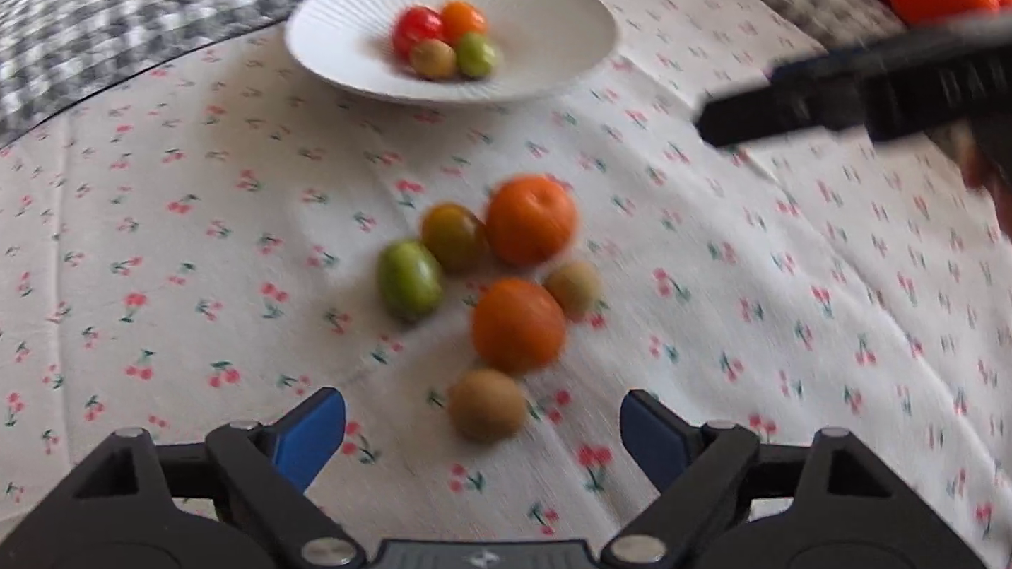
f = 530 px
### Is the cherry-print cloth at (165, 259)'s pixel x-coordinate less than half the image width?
Yes

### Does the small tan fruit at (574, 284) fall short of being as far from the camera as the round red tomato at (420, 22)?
Yes

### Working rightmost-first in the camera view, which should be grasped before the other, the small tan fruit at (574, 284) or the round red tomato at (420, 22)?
The small tan fruit

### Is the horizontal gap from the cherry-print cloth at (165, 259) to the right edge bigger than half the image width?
Yes

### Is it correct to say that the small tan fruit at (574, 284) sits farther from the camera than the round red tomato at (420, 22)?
No

